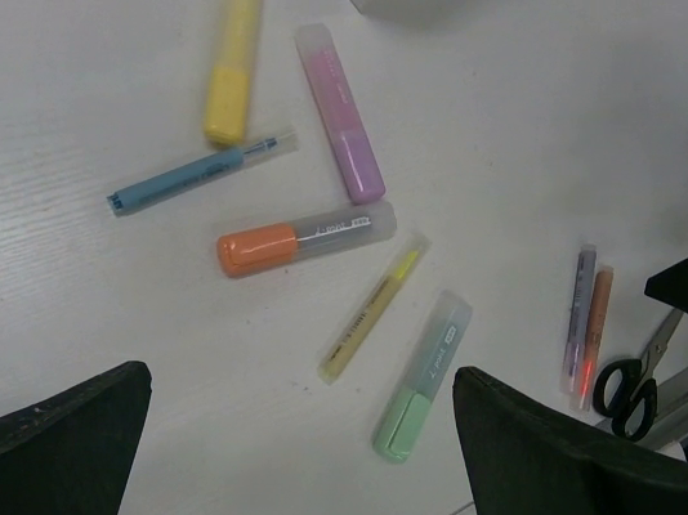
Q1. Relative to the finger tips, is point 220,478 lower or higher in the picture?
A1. Lower.

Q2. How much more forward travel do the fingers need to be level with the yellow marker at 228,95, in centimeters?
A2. Approx. 20.0 cm.

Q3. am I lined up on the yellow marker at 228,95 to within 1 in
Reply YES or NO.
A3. NO.

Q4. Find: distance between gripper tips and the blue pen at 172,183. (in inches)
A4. Approx. 7.0 in.

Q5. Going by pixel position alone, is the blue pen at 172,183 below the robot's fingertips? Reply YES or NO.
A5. NO.

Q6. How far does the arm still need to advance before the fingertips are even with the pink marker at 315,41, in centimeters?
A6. Approx. 25.7 cm.

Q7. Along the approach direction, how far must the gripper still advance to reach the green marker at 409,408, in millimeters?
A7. Approx. 77 mm.

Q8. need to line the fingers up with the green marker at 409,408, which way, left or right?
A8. Right.

